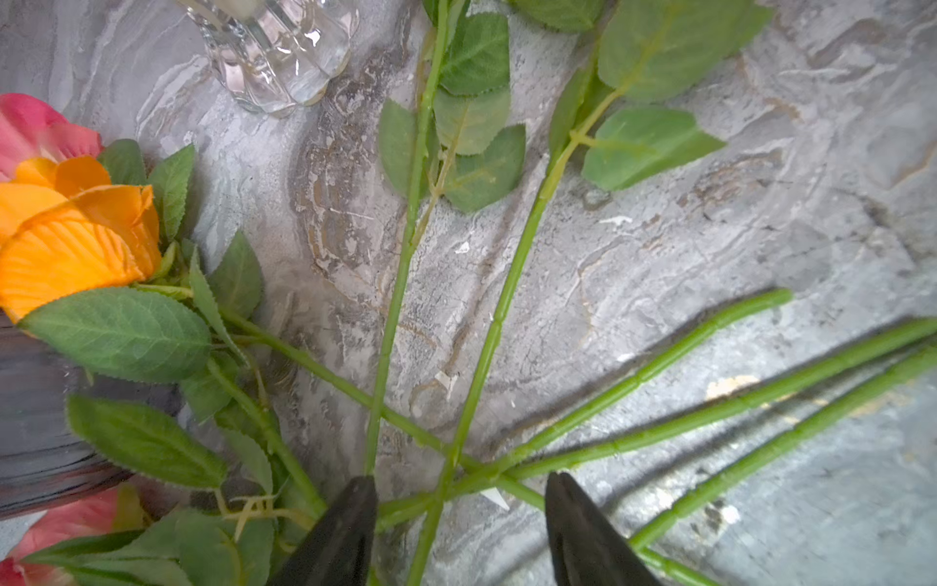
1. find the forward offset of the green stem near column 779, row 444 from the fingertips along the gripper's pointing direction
around 2.4 cm
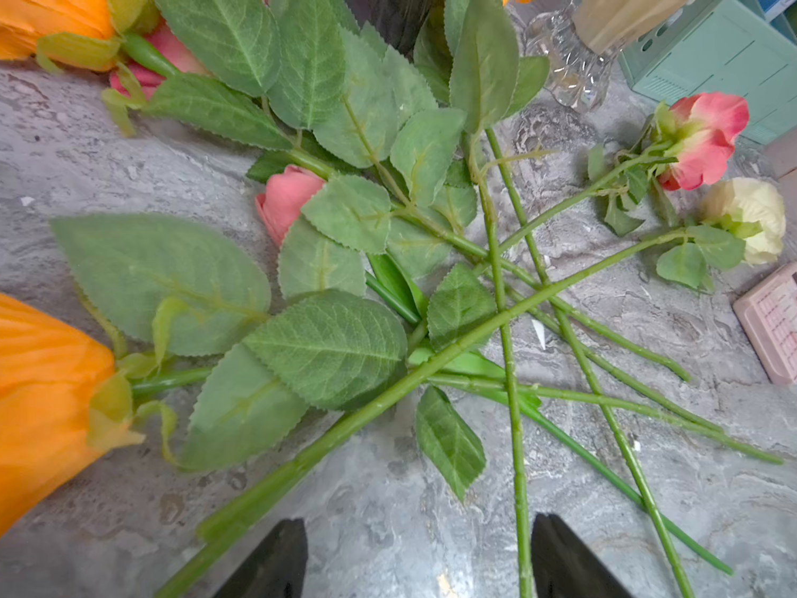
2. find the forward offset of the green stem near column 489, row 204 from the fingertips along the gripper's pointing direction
around 12.4 cm
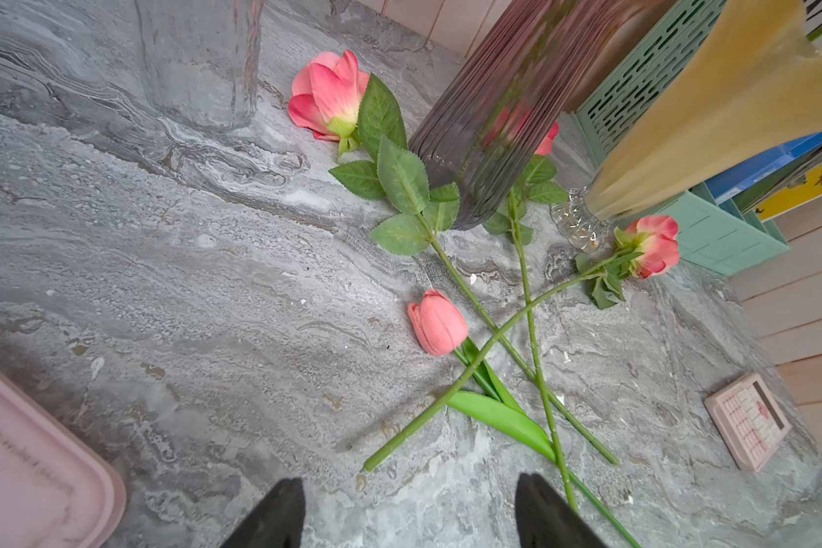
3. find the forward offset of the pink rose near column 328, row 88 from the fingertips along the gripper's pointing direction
around 24.6 cm
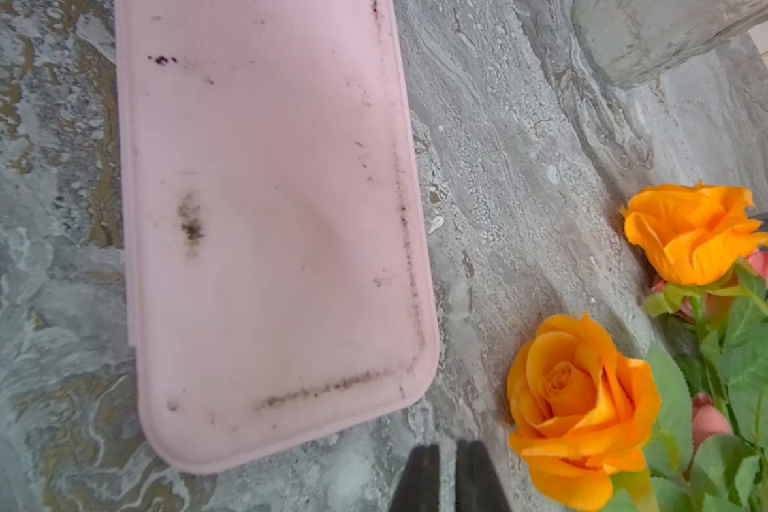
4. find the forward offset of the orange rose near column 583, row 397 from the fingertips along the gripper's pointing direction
around 6.2 cm
